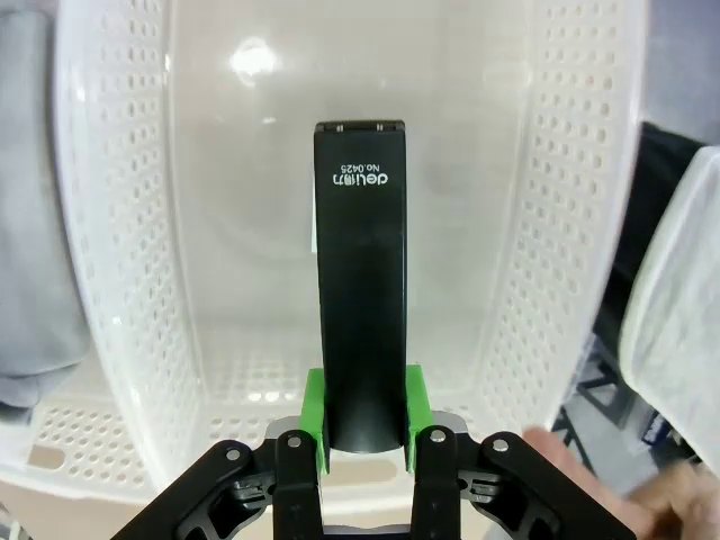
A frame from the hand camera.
The surface at (x=165, y=174) — depth?
[1] 9.0 cm [2] 17.7 cm
2
How far away does the surface at (x=486, y=115) sit from the point where this was shot?
[1] 6.5 cm [2] 33.4 cm [3] 11.2 cm [4] 19.3 cm
4
Is it the case that the surface at (x=573, y=410) lies farther from the camera than the surface at (x=201, y=215)?
[1] Yes [2] No
1
Is distance camera to the surface at (x=113, y=185) smaller than 6 cm?
[1] Yes [2] No
2
